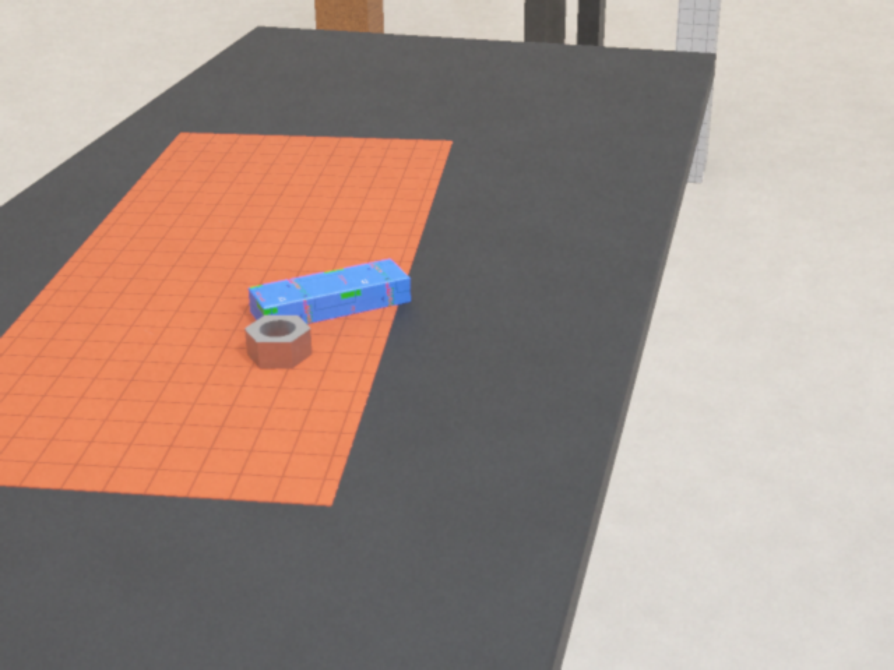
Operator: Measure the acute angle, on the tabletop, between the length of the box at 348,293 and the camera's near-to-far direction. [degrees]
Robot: 66°
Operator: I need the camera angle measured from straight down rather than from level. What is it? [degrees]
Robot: 62°
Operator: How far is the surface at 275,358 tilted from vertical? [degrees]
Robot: 0°
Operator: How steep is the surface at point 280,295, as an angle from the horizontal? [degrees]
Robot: 0°
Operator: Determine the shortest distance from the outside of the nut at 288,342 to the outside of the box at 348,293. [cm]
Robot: 1 cm
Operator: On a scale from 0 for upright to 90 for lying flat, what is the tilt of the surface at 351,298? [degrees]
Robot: 1°
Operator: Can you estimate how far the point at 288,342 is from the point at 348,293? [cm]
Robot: 8 cm
